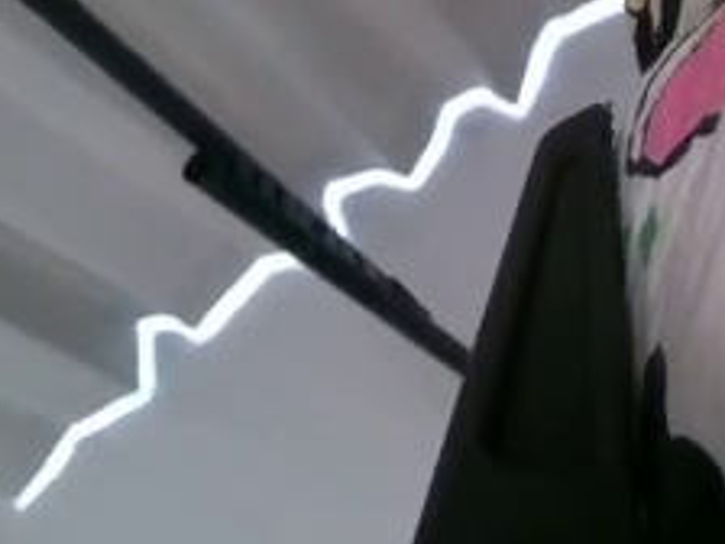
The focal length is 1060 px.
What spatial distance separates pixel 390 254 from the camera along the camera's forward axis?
4.699 ft

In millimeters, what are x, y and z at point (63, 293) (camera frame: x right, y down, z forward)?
(-384, 24, 1470)

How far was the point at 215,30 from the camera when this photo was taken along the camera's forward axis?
1270 millimetres

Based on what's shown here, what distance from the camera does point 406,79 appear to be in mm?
1421

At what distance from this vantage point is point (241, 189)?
0.735 metres

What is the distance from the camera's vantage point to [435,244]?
140.5 cm

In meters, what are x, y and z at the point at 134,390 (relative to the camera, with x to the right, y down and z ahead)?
(-0.310, 0.162, 1.566)

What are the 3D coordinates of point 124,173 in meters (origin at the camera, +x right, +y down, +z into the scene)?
(-0.286, -0.125, 1.356)

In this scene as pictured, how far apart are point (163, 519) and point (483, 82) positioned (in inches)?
28.06

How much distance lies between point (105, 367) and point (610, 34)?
2.751ft

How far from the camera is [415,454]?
1.288 metres

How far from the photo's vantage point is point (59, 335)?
4.934 ft

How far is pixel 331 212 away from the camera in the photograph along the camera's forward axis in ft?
4.968

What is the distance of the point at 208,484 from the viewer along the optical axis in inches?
55.99
